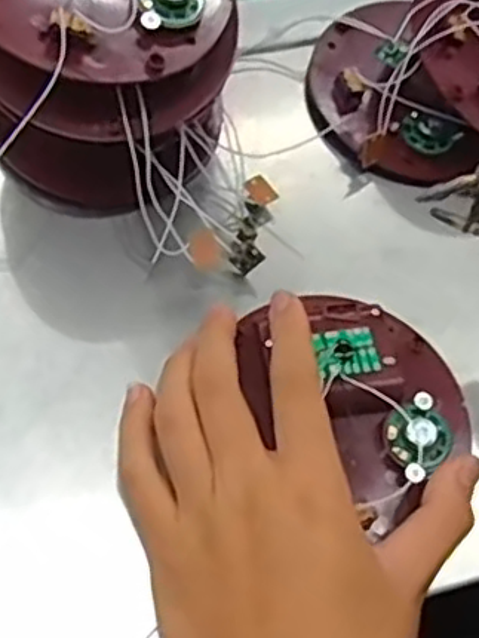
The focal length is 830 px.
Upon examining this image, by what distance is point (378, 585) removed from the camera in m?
0.31

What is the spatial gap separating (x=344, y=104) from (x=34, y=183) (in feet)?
0.56

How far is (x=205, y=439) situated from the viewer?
1.079 feet

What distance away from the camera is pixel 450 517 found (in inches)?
13.21

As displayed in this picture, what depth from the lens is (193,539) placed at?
0.32 m

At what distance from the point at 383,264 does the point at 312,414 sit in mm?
123

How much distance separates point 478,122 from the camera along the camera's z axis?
0.42m

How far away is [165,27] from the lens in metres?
0.35

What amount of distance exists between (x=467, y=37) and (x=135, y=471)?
0.27 m

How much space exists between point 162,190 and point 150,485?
144 millimetres

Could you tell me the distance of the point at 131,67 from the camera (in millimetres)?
342

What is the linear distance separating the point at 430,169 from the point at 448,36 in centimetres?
6.6

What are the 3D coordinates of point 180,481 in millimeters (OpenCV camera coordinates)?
(-24, 65, 327)

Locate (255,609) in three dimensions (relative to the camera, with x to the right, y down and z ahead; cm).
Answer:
(0.6, 10.5, 30.0)

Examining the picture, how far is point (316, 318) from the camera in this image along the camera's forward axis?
377mm

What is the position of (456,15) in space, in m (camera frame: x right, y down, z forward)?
(0.108, -0.152, 0.433)

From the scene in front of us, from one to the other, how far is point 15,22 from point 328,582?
0.814 feet

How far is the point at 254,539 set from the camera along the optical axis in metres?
0.31
